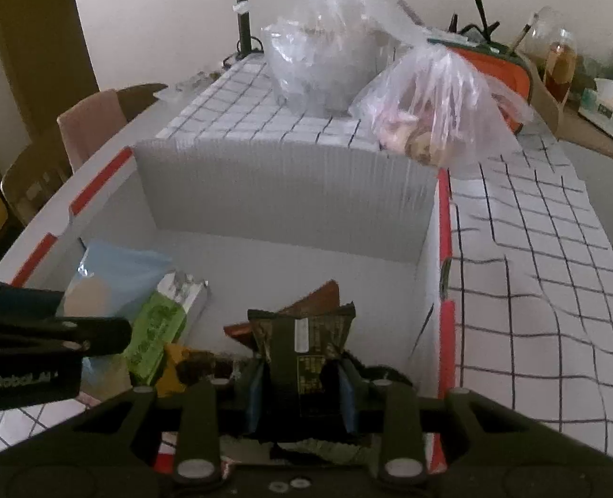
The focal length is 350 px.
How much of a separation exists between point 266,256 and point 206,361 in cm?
13.1

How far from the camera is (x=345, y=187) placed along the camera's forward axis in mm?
279

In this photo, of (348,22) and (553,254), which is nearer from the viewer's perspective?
(553,254)

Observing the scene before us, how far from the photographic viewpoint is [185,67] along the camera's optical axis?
0.903 meters

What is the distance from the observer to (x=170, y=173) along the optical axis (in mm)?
307

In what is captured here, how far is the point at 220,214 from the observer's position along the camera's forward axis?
33.2 centimetres

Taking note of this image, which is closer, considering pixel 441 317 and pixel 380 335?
pixel 441 317

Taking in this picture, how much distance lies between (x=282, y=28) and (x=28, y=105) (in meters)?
1.906

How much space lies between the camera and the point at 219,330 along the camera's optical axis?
10.89 inches

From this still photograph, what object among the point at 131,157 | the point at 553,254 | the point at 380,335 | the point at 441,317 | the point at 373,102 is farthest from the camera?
the point at 373,102

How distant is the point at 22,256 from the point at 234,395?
44.0 cm

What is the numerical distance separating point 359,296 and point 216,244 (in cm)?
14.9

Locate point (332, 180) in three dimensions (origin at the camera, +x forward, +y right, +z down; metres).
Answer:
(0.277, 0.021, -0.055)

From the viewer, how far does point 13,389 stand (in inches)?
2.76

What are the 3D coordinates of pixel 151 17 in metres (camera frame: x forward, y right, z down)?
(0.790, -0.440, -0.687)

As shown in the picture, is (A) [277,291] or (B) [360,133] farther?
(B) [360,133]

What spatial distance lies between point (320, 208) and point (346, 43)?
31.5cm

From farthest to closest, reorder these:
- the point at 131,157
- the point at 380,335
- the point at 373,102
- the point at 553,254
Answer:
the point at 373,102 > the point at 553,254 > the point at 131,157 > the point at 380,335

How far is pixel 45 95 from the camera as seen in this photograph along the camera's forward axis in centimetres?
154.4

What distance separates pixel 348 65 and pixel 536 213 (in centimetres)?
33.0

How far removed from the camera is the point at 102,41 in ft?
2.799

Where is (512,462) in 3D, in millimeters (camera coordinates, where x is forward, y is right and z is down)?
(49, 39, 39)

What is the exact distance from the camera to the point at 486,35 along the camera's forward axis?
0.439m
